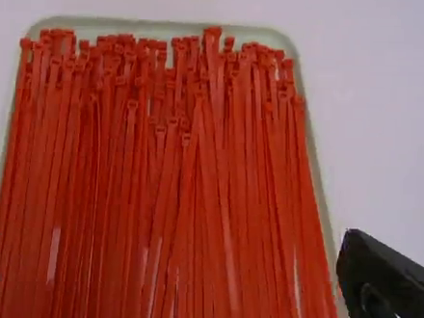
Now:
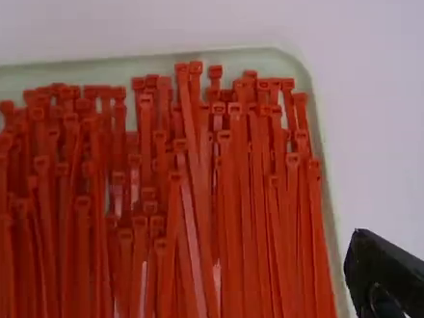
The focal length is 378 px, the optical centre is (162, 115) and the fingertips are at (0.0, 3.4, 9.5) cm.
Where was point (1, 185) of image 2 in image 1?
[77, 84]
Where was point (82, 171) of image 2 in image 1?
[134, 83]
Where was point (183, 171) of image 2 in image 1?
[205, 92]
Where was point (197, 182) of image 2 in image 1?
[214, 100]
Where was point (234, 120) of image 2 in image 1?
[242, 65]
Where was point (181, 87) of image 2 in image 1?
[206, 41]
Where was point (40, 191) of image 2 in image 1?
[104, 91]
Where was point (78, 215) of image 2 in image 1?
[128, 111]
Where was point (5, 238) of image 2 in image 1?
[76, 116]
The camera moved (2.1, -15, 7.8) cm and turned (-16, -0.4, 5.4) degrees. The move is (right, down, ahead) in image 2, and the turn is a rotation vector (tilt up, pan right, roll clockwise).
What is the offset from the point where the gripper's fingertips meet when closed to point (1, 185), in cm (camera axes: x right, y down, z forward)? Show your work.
In image 1: (77, 84)
Lens distortion: small
Without the rotation = (77, 84) rotated by (16, 0.4, -5.4) degrees = (67, -19)
Shift in y = -19 - 185 = -204 px
Pixels from centre = -19 - 115 = -134 px
Depth = (focal length × move down - pixels from centre × move ahead) / shift = (378 × (-15) - (-134) × 7.8) / (-204) = (-5670 - (-1045.2)) / (-204) = -4624.8 / (-204) = 22.7 cm
Right of the camera = (x - centre x) × depth / focal length = (1 - 162) × 22.7 / 378 = -9.7 cm
Down from the camera = (y - centre y) × depth / focal length = (185 - 115) × 22.7 / 378 = 4.2 cm
Offset = (right, down, depth) - fingertips = (-9.7, 4.2, 22.7) - (0.0, 3.4, 9.5) = (-9.7, 0.8, 13.2) cm
Would the fingertips close on that exact spot? no
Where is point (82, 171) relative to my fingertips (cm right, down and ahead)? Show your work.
In image 1: (134, 83)
Lens distortion: small
Without the rotation = (134, 83) rotated by (16, 0.4, -5.4) degrees = (127, -26)
Shift in y = -26 - 171 = -197 px
Pixels from centre = -26 - 115 = -141 px
Depth = (focal length × move down - pixels from centre × move ahead) / shift = (378 × (-15) - (-141) × 7.8) / (-197) = (-5670 - (-1099.8)) / (-197) = -4570.2 / (-197) = 23.2 cm
Right of the camera = (x - centre x) × depth / focal length = (82 - 162) × 23.2 / 378 = -4.9 cm
Down from the camera = (y - centre y) × depth / focal length = (171 - 115) × 23.2 / 378 = 3.4 cm
Offset = (right, down, depth) - fingertips = (-4.9, 3.4, 23.2) - (0.0, 3.4, 9.5) = (-4.9, 0.0, 13.7) cm
Would the fingertips close on that exact spot? no
